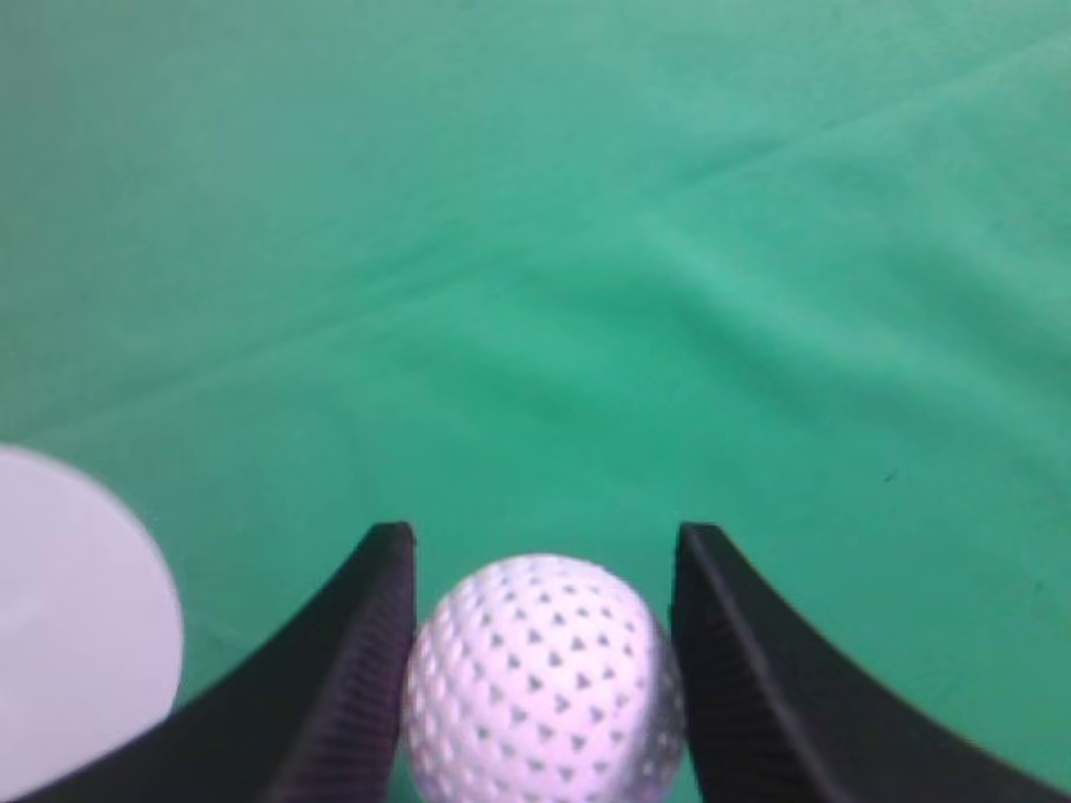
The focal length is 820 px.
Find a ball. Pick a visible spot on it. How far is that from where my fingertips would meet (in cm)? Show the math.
Where the fingertips would meet: at (551, 590), depth: about 12.0 cm
Ball: at (541, 695), depth: about 10.3 cm
Forward = object depth - fingertip depth = 10.3 - 12.0 = -1.7 cm
Right of the fingertips: about -0.2 cm
Down from the fingertips: about 0.8 cm
Total distance = sqrt(forward^2 + right^2 + down^2) = sqrt((-1.7)^2 + (-0.2)^2 + 0.8^2) = 1.9 cm
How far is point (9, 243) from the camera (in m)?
0.23
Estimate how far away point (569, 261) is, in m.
0.22
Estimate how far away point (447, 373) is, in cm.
22.8
